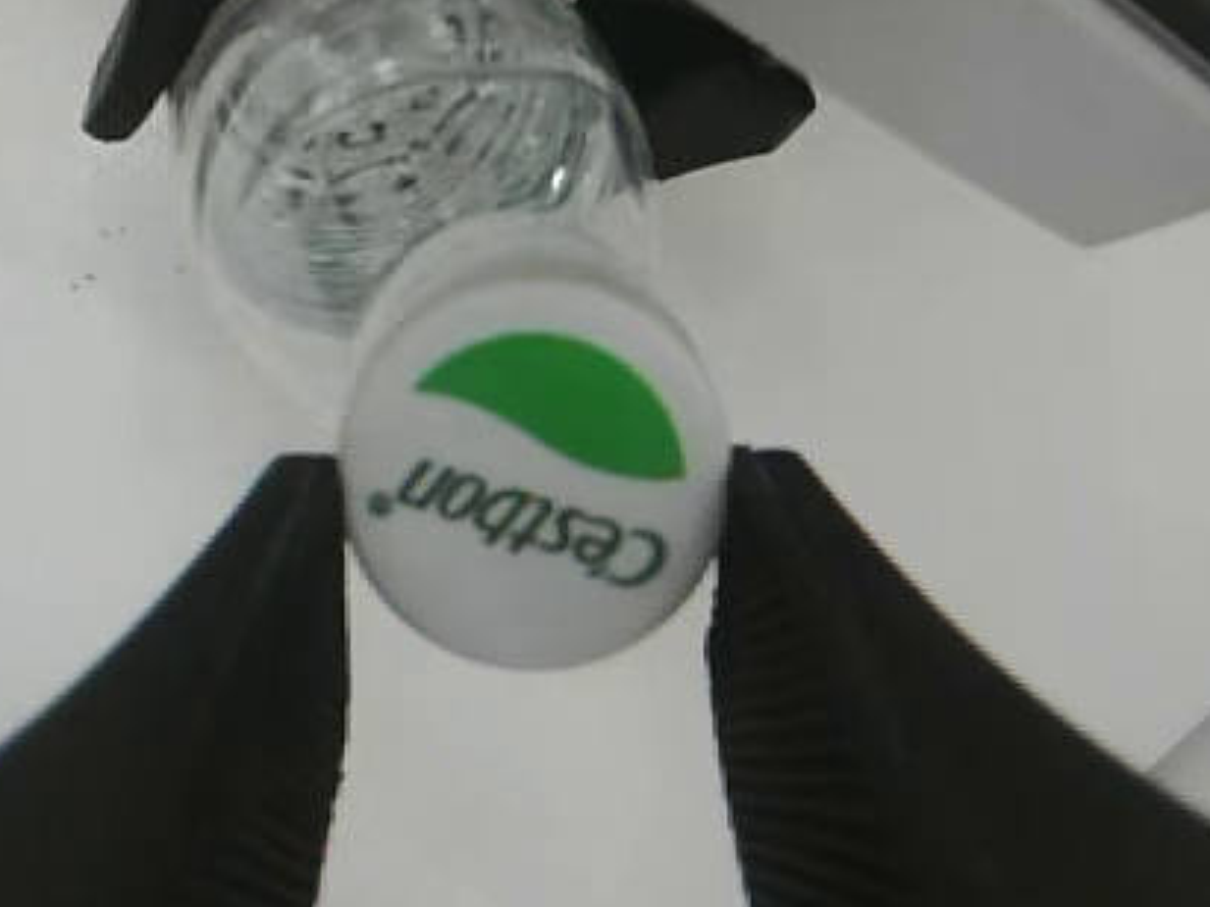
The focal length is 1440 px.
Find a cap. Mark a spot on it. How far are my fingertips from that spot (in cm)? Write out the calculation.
Where the fingertips would meet: at (538, 570), depth: about 12.1 cm
Cap: at (531, 463), depth: about 11.2 cm
Forward = object depth - fingertip depth = 11.2 - 12.1 = -0.9 cm
Right of the fingertips: about 0.0 cm
Down from the fingertips: about -1.0 cm
Distance = sqrt(forward^2 + right^2 + down^2) = sqrt((-0.9)^2 + 0.0^2 + (-1.0)^2) = 1.3 cm
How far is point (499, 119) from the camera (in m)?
0.169
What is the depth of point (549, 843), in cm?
37.9
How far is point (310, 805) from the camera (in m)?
0.104
